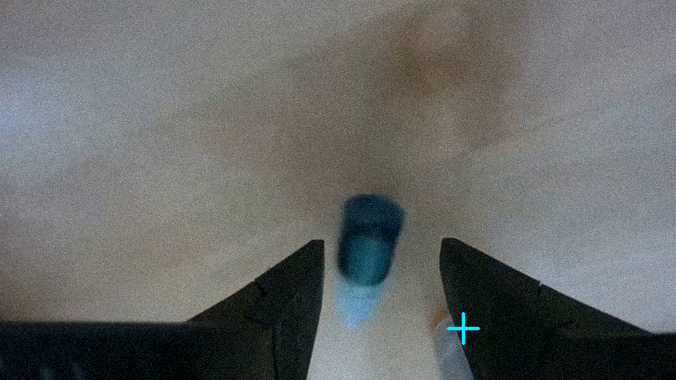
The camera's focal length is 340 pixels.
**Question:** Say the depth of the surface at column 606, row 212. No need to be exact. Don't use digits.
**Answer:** One hundred eighteen millimetres

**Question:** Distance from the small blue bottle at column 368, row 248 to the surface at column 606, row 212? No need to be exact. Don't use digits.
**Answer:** Eighty-eight millimetres

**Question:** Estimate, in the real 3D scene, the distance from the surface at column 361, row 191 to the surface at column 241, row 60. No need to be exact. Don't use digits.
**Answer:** Fifty-two millimetres

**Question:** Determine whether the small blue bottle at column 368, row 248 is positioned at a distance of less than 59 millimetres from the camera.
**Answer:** Nope

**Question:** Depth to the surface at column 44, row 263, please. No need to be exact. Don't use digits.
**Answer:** One hundred nineteen millimetres

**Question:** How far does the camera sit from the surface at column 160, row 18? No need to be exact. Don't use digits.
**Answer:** Eighty-eight millimetres

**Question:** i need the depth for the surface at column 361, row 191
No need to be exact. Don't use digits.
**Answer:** One hundred eleven millimetres

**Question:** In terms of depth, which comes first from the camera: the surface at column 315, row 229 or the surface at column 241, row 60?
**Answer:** The surface at column 241, row 60

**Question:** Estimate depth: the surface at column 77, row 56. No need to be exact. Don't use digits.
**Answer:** Ninety-one millimetres

